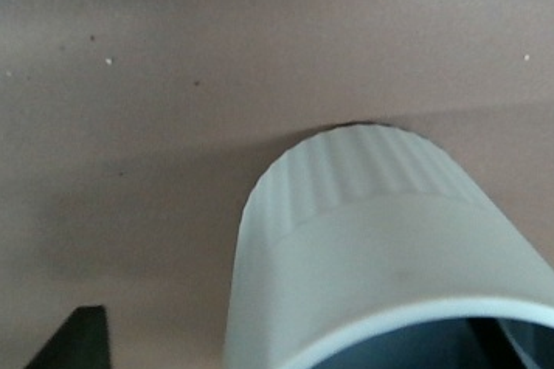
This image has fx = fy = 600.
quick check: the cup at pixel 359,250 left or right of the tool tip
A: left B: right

B

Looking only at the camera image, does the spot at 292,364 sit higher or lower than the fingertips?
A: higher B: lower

B

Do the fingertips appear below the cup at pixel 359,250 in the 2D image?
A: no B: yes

B

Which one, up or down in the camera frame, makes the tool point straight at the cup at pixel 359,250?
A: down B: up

B

